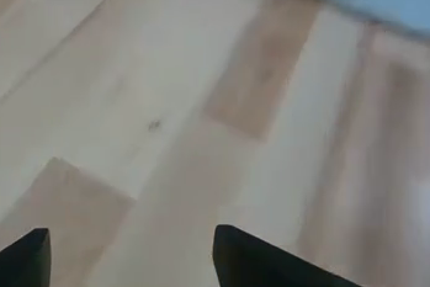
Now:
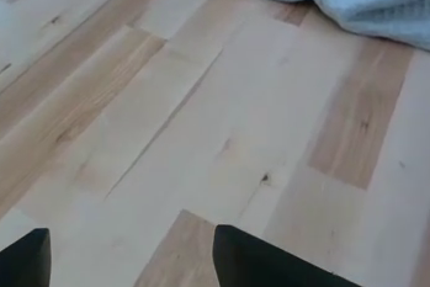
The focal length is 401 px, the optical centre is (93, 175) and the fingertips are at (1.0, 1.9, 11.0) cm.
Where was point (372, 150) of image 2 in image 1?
[270, 101]
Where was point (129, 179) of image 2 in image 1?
out of view
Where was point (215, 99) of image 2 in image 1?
[109, 33]
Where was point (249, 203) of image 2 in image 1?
[135, 153]
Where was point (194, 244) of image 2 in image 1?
[62, 194]
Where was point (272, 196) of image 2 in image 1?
[160, 145]
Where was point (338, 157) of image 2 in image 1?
[234, 105]
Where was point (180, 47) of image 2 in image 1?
out of view
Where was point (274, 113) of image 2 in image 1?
[172, 55]
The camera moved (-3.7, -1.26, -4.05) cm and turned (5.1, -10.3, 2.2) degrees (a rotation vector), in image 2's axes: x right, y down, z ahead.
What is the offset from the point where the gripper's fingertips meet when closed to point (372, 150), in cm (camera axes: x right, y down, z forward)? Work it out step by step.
In image 1: (270, 101)
Lens distortion: small
Corrected for the turn = (270, 101) rotated by (-5.1, 10.3, -2.2) degrees = (359, 123)
Parallax in y = 123 - 150 = -27 px
Pixels from centre = 123 - 175 = -52 px
Depth = (focal length × move down - pixels from centre × move ahead) / parallax = (401 × (-1.26) - (-52) × (-4.05)) / (-27) = (-505.26 - 210.6) / (-27) = -715.86 / (-27) = 26.5 cm
Right of the camera ≈ 18.7 cm
Down from the camera ≈ -1.7 cm
Offset = (right, down, depth) - fingertips = (18.7, -1.7, 26.5) - (1.0, 1.9, 11.0) = (17.7, -3.6, 15.5) cm
Would the fingertips close on that exact spot? no
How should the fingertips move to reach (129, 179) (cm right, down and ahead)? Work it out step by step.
In image 1: out of view, so can't triangulate
Depth by eye ≈ 25.6 cm
Right of the camera = (x - centre x) × depth / focal length = (129 - 93) × 25.6 / 401 = 2.3 cm
Down from the camera = (y - centre y) × depth / focal length = (179 - 175) × 25.6 / 401 = 0.3 cm
Offset = (right, down, depth) - fingertips = (2.3, 0.3, 25.6) - (1.0, 1.9, 11.0) = (1.3, -1.6, 14.6) cm
Would the fingertips close on that exact spot? no
